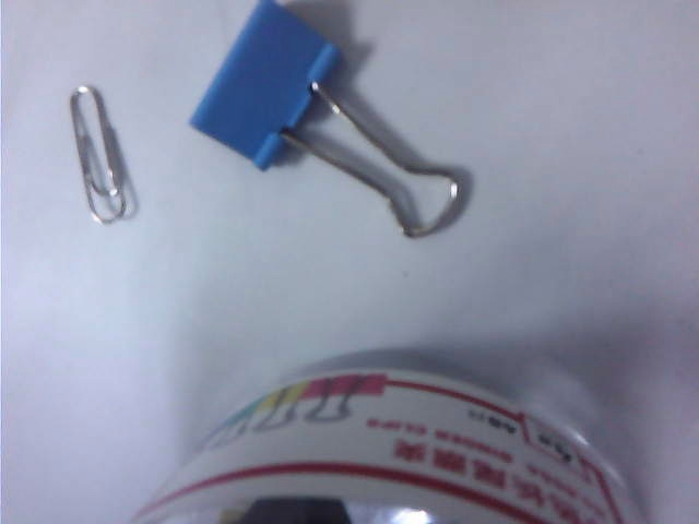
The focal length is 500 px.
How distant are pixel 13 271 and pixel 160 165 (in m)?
0.05

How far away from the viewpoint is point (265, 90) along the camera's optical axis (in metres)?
0.09

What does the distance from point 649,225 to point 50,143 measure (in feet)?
0.39

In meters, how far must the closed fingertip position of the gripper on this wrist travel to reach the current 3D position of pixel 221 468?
0.02

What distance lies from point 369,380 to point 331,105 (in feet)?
0.17

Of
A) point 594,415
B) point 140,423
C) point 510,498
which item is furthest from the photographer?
point 140,423

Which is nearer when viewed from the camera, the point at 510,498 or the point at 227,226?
the point at 510,498

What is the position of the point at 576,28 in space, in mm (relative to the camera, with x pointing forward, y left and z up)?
(81, -36, 38)

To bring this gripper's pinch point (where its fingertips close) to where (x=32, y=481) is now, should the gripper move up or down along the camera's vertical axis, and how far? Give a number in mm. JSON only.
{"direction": "down", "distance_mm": 18}

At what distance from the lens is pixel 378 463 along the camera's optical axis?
0.07 metres

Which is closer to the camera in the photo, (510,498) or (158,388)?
(510,498)

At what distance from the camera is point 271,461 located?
0.08m

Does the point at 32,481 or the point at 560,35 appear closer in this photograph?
the point at 560,35

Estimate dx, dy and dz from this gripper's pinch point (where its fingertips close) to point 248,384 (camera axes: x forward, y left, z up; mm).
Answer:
(10, 14, 11)

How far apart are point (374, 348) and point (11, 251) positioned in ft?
0.28

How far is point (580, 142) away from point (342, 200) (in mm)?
43

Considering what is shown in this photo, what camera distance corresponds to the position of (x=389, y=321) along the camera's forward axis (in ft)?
0.32

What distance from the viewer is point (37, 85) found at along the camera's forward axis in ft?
0.34

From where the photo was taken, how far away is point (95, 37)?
9.9 centimetres

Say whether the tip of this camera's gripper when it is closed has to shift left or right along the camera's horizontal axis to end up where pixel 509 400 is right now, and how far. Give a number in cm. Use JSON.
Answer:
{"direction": "right", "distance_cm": 3.8}

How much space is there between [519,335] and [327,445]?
4.1cm

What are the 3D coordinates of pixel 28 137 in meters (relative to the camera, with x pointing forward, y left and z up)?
(0.106, 0.070, 0.026)

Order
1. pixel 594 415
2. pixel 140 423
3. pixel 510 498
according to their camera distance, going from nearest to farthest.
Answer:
pixel 510 498
pixel 594 415
pixel 140 423

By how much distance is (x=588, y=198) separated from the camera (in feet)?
0.28

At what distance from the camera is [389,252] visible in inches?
3.73

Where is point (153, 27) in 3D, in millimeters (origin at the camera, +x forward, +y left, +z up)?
(96, 39, 45)

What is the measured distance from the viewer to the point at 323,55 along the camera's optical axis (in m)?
0.09
